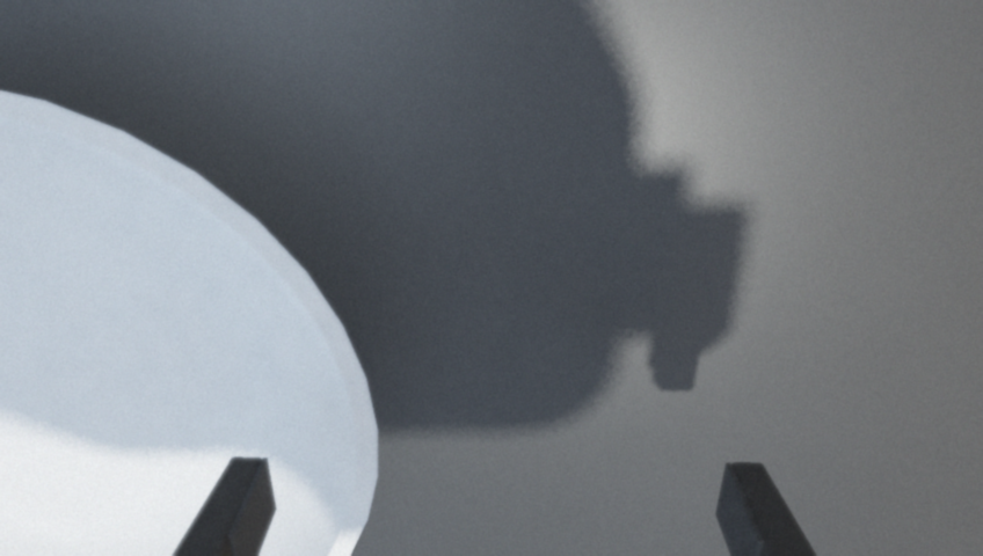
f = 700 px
1. Please tell me the depth of the bowl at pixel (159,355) as seen from the camera.
[1] 4.4 inches
[2] 2.2 inches
[3] 6.3 inches
[4] 3.1 inches
[1]
2. How far forward of the tool tip is pixel (292,175), along the tool axis?
[1] 0.4 inches
[2] 0.9 inches
[2]
3. How far away from the fingertips is pixel (931,122)?
[1] 12.6 inches
[2] 3.3 inches
[3] 6.4 inches
[4] 24.8 inches
[2]
4. How far does the hand need to go straight ahead to be even with pixel (435,16)?
[1] 1.6 inches
[2] 0.9 inches
[2]
5. Left or right: where is the bowl relative to the jaws?
[1] right
[2] left
[2]
6. In the wrist camera image, what side-to-side and up-down translation aligns the tool tip with pixel (292,175)?
[1] left by 1.2 inches, up by 1.5 inches
[2] left by 1.2 inches, down by 1.5 inches
[3] right by 1.2 inches, down by 1.5 inches
[4] right by 1.2 inches, up by 1.5 inches
[1]
7. Per the end effector's camera, does it need to go up or down to point at the bowl?
[1] up
[2] down
[1]
